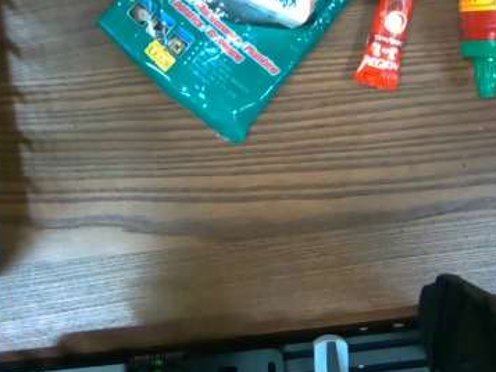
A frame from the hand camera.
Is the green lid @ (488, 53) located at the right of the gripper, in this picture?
yep

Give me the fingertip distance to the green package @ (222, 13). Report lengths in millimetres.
Around 263 millimetres to the green package @ (222, 13).

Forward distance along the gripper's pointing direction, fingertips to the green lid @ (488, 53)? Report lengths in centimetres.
24.7 centimetres more.

